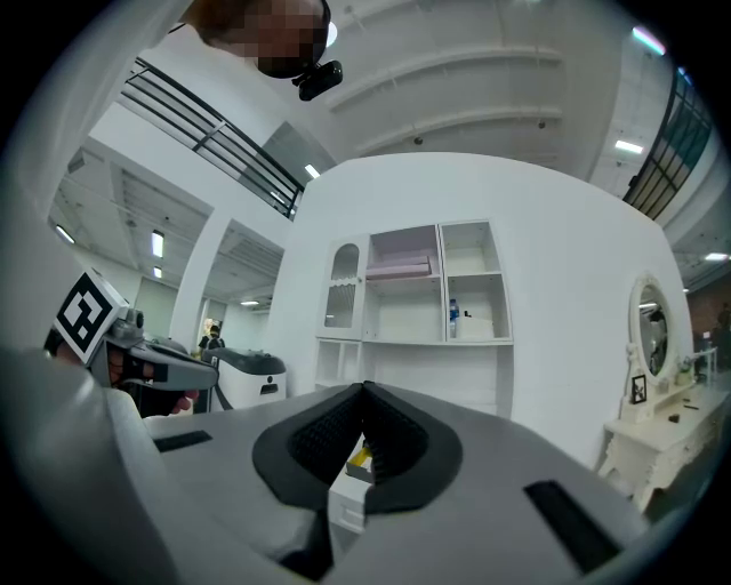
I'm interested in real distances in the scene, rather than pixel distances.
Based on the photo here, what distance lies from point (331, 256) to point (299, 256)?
93.4cm

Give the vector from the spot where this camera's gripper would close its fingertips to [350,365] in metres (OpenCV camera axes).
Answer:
(-0.109, 0.440, 1.021)

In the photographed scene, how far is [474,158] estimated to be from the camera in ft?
3.901

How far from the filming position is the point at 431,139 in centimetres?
336.3

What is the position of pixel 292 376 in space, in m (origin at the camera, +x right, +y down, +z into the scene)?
(-0.656, 0.736, 1.368)

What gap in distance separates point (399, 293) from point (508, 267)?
2.243 feet

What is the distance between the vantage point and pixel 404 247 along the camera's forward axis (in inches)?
41.45

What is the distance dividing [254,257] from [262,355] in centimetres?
174.6

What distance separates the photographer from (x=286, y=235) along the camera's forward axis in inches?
82.37

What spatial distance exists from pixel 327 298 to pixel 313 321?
20.80 inches

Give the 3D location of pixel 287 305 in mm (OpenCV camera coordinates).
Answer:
(-832, 127, 1694)

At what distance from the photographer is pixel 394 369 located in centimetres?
99.6

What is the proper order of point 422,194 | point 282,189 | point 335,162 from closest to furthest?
point 422,194 → point 282,189 → point 335,162

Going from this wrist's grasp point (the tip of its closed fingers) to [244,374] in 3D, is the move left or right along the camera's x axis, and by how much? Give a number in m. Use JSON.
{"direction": "left", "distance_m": 0.804}

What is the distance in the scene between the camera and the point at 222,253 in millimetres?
2128

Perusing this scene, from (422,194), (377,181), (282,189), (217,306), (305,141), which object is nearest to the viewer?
(422,194)

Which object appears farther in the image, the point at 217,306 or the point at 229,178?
the point at 217,306

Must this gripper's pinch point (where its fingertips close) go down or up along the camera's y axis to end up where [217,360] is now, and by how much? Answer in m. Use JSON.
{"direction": "down", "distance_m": 0.421}

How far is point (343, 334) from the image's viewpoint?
2.898 ft

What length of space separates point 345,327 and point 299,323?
0.810m

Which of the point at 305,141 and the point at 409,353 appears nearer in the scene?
the point at 409,353

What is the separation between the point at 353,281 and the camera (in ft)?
3.145

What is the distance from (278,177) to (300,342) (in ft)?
8.230

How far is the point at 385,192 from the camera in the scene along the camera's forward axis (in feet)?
4.963

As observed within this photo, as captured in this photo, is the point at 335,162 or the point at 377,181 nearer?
the point at 377,181

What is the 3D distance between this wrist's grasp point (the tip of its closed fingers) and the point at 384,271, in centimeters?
78.6

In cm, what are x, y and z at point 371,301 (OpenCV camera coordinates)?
(2.8, 4.4, 99.0)
